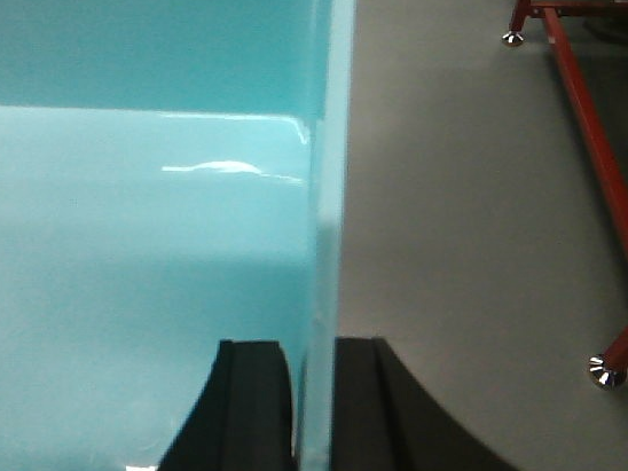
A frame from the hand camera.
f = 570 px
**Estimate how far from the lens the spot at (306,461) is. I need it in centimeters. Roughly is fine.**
9 cm

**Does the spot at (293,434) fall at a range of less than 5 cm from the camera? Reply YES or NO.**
NO

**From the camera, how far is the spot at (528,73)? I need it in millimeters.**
1990 mm

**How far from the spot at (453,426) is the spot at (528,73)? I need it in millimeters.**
2120 mm

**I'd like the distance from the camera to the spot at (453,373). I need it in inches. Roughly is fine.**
52 in

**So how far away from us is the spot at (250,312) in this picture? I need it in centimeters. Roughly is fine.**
21 cm

